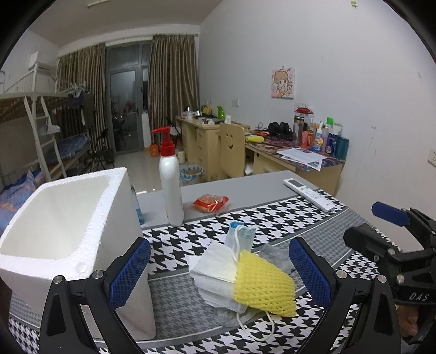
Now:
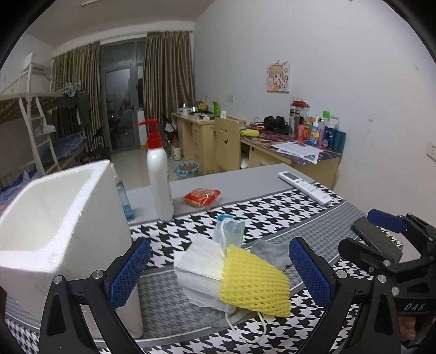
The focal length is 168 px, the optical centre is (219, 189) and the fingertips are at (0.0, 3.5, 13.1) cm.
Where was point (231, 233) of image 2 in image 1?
[243, 239]
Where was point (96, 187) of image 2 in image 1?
[116, 196]
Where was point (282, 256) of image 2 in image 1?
[288, 260]
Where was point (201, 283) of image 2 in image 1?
[216, 285]
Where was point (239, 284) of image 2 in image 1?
[251, 286]
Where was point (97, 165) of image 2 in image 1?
[113, 172]
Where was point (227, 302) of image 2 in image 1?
[240, 302]
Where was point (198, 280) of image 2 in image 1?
[212, 282]
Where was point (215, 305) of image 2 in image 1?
[228, 306]
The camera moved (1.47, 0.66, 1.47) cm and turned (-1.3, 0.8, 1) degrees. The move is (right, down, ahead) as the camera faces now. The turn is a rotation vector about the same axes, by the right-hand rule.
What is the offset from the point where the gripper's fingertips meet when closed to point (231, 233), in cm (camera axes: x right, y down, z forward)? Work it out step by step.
Same point in image 1: (243, 239)
Lens distortion: small
Corrected for the turn = (243, 239) rotated by (1.3, -0.8, -1) degrees = (241, 234)
Disparity in x = 241 - 231 = 10 px
Pixels from centre = 241 - 219 = 22 px
Depth = (focal length * move right - pixels from centre * move ahead) / disparity = (168 * 1.47 - 22 * 1.47) / 10 = (246.96 - 32.34) / 10 = 214.62 / 10 = 21.5 cm
Right of the camera = (x - centre x) * depth / focal length = (231 - 219) * 21.5 / 168 = 1.5 cm
Down from the camera = (y - centre y) * depth / focal length = (233 - 189) * 21.5 / 168 = 5.6 cm
Offset = (right, down, depth) - fingertips = (1.5, 5.6, 21.5) - (0.0, 3.5, 13.1) = (1.5, 2.1, 8.4) cm
Between the fingers? no
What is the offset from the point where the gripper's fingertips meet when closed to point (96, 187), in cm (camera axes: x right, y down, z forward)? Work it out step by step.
Same point in image 1: (116, 196)
Lens distortion: too large to triangulate
Estimated depth: about 13.6 cm
Right of the camera: about -12.5 cm
Down from the camera: about -0.2 cm
Offset = (right, down, depth) - fingertips = (-12.5, -0.2, 13.6) - (0.0, 3.5, 13.1) = (-12.5, -3.7, 0.5) cm
Between the fingers? no
